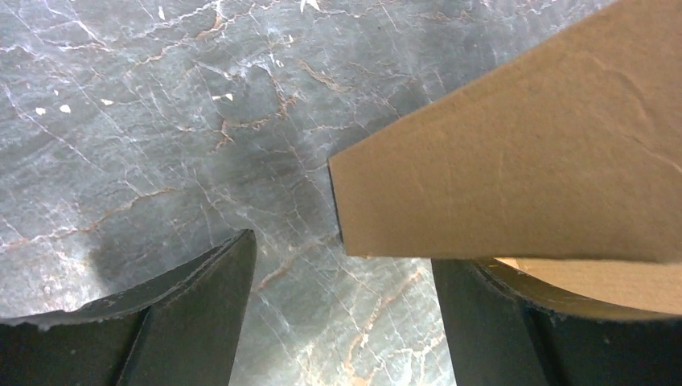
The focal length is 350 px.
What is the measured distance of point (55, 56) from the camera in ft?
0.42

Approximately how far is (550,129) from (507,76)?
0.02 m

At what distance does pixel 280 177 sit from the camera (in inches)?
6.49

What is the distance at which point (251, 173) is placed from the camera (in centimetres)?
15.8

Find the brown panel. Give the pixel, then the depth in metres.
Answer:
[523,153], 0.084 metres

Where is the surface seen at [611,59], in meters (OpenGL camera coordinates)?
(0.049, 0.025, -0.063)

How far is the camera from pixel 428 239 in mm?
118

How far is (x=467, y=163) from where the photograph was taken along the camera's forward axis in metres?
0.10

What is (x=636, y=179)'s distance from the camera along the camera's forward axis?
0.06m

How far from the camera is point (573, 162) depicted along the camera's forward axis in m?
0.07

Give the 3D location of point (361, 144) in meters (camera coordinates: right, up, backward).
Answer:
(0.006, 0.021, -0.144)

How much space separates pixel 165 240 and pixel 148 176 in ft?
0.09

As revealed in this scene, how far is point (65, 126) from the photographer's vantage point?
0.13 meters

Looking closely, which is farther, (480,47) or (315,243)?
(480,47)

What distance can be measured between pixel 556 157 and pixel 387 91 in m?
0.14

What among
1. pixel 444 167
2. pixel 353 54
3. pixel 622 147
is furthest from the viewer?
pixel 353 54

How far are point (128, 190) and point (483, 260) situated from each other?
0.433 feet

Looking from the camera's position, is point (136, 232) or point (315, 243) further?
point (315, 243)
